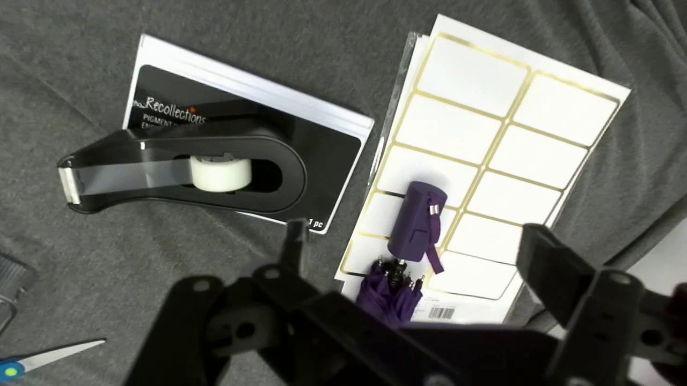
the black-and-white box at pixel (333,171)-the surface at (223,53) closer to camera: the surface at (223,53)
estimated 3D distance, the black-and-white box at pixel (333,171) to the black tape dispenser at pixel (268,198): 8.8 cm
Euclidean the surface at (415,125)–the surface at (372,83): 5.8 cm
